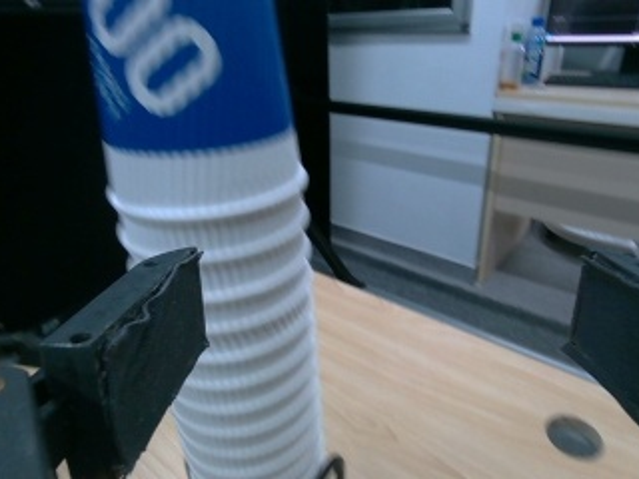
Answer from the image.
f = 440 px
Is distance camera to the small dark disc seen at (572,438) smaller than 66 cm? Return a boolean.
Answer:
True
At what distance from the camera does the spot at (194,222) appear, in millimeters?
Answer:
Around 155 mm
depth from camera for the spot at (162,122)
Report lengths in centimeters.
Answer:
Around 14.5 cm
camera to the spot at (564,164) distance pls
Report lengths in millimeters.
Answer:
Around 1323 mm
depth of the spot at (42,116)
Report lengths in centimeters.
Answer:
Around 115.5 cm
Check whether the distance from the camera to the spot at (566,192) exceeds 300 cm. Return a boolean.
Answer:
False
